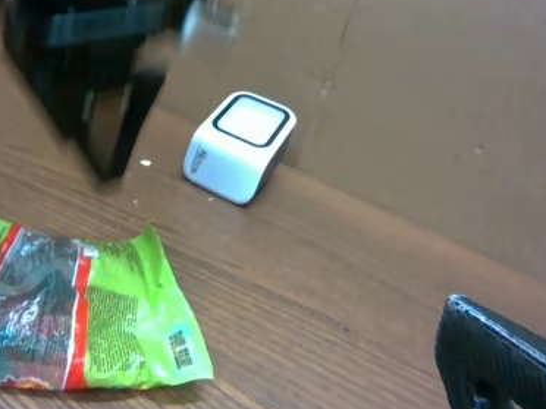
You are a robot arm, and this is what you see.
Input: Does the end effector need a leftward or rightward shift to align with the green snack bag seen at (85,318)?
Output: That's left.
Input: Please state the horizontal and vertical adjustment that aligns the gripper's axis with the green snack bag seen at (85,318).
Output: It's 7.3 cm to the left and 14.5 cm down.
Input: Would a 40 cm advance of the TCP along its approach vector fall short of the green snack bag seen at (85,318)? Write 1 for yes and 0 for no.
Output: 0
